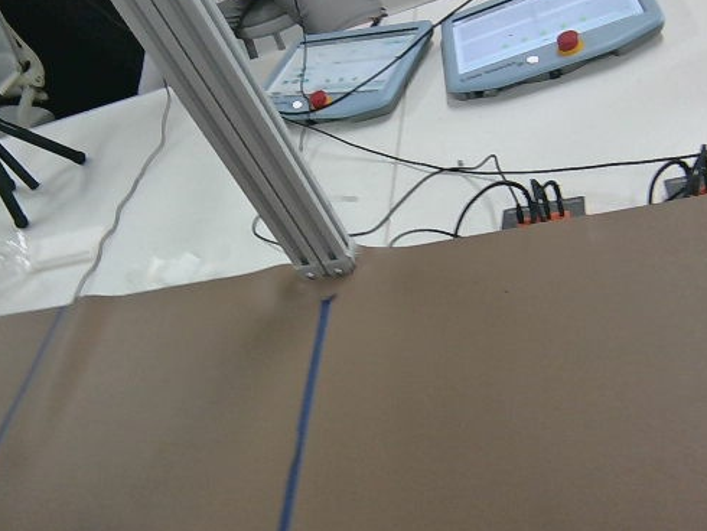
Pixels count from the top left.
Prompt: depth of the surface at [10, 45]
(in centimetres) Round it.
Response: Approximately 236cm

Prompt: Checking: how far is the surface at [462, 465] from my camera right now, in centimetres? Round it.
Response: Approximately 53cm

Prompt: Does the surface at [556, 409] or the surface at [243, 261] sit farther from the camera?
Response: The surface at [243, 261]

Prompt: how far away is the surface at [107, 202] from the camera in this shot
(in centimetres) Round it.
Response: Approximately 123cm

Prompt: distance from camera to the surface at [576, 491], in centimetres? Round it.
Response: Approximately 49cm

